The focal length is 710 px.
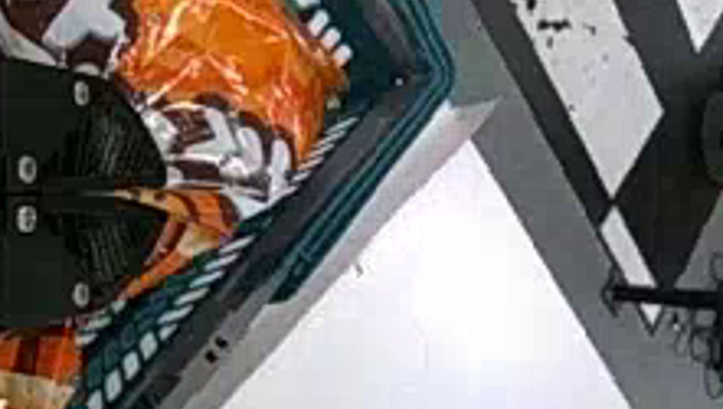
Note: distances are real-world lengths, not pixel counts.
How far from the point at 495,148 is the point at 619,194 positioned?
0.554 metres

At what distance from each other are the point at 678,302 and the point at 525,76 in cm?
72.0

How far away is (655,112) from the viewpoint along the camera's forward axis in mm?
2155

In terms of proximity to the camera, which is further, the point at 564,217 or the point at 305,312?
the point at 564,217

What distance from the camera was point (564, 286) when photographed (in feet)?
6.142

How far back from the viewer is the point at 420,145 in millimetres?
501

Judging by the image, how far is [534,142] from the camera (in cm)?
178.7

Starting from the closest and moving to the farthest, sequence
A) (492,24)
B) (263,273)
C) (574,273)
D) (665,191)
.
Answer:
(263,273) < (492,24) < (574,273) < (665,191)

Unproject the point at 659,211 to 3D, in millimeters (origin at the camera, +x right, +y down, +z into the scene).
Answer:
(928, 20, 2171)

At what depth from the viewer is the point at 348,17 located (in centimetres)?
29.8

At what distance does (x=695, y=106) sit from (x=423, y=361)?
2.150 meters

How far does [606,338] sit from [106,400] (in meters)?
1.954

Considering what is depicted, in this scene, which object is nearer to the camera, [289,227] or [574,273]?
[289,227]

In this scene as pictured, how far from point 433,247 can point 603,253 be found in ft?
5.239

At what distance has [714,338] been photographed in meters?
2.375

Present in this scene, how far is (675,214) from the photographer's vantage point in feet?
7.312

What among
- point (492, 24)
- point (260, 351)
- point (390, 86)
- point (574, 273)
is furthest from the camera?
point (574, 273)

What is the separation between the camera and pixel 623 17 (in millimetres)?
2043

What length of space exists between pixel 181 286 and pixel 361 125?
9.7 centimetres

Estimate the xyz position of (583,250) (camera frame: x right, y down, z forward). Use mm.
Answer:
(608, 125, 1915)

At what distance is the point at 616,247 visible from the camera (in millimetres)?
2025

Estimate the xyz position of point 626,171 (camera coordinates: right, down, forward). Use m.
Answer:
(0.781, -0.097, 2.055)
